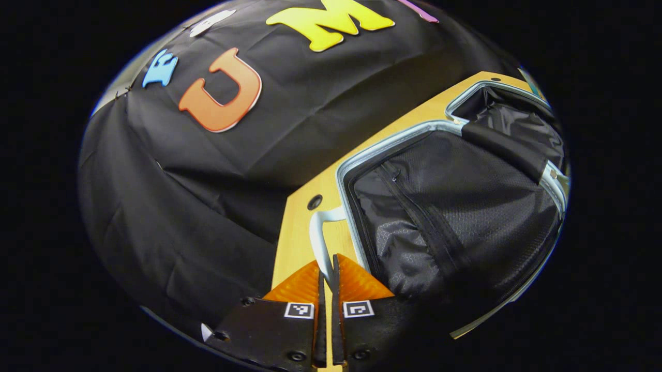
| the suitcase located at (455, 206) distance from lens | 155 mm |
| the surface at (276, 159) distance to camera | 459 mm |
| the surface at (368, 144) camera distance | 439 mm |
